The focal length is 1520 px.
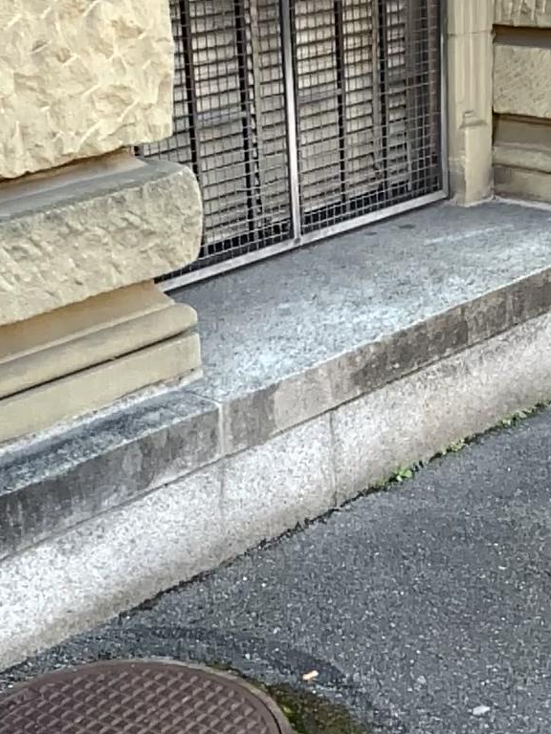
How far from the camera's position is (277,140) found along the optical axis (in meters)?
4.35

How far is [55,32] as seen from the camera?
298 cm

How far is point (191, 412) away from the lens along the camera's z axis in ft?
10.8

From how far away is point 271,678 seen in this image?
2.97 meters

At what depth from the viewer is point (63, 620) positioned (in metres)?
3.15

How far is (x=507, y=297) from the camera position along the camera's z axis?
410 cm

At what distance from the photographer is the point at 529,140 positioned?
4610 mm

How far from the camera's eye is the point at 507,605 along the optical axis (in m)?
3.21
